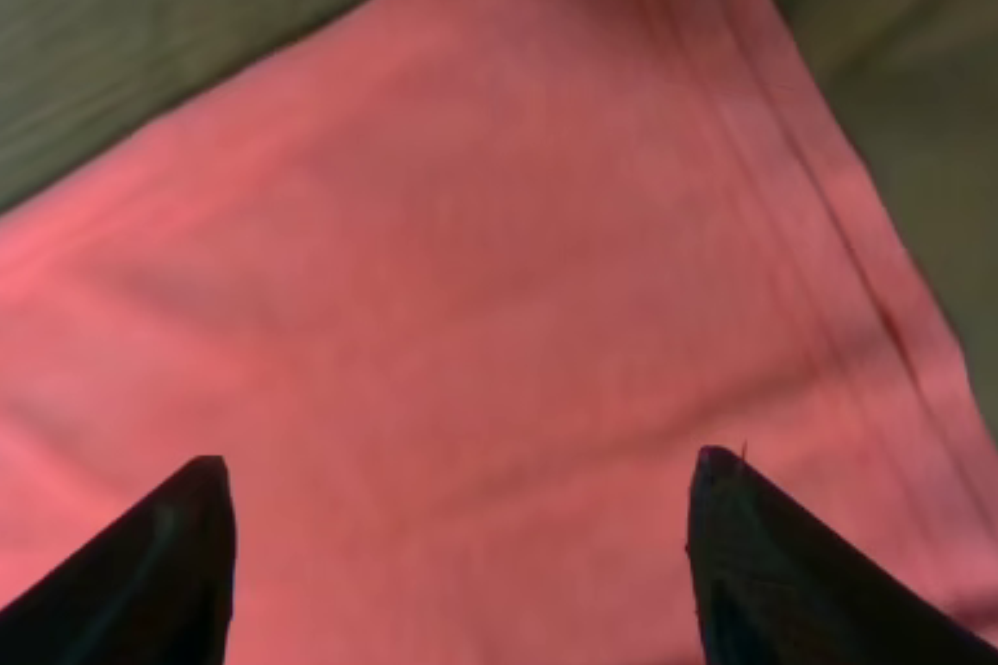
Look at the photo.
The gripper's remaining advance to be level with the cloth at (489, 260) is 0.13 m.
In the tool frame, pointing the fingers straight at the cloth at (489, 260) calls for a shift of 0.01 m right and 0.04 m down.
